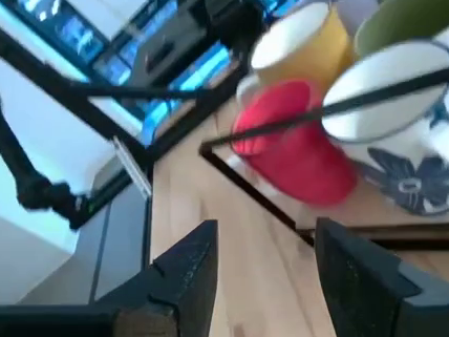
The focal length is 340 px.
Prompt: how far ahead of the gripper tips is the white mug at (415, 16) along its axis
Reply in plain English.
Response: Looking down the gripper's axis, the fingertips are behind the white mug at (415, 16) by 23.4cm.

Prompt: how far ahead of the gripper tips is the blue-and-white coffee mug at (411, 144) along its axis
Reply in plain English.
Response: Looking down the gripper's axis, the fingertips are behind the blue-and-white coffee mug at (411, 144) by 8.4cm.

Prompt: how far ahead of the gripper tips is the red mug at (293, 156) along its axis
Reply in plain English.
Response: Looking down the gripper's axis, the fingertips are behind the red mug at (293, 156) by 14.7cm.

